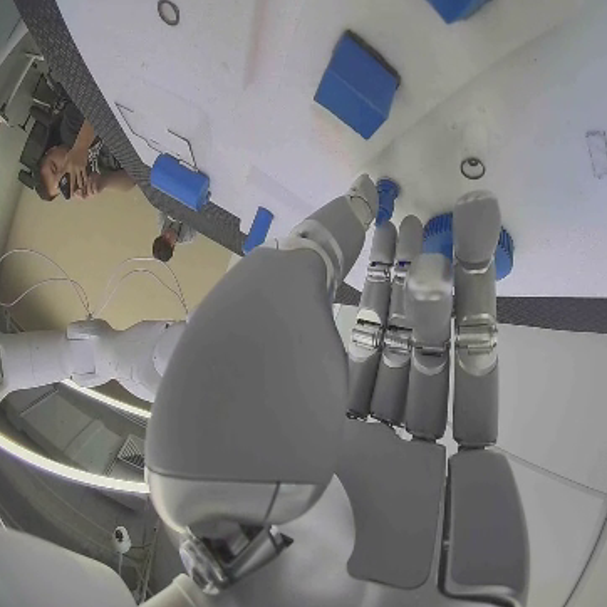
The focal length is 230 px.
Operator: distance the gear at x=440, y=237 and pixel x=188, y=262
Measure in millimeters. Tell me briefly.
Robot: The distance from the gear at x=440, y=237 to pixel x=188, y=262 is 2576 millimeters.
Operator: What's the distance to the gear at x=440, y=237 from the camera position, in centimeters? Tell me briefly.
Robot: Along the camera's viewing axis, the gear at x=440, y=237 is 11.5 centimeters out.
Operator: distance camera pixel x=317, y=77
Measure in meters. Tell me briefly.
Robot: Along the camera's viewing axis, pixel x=317, y=77 is 0.071 meters out.
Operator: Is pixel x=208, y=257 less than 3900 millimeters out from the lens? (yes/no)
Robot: Yes
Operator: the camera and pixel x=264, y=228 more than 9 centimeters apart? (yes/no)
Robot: Yes
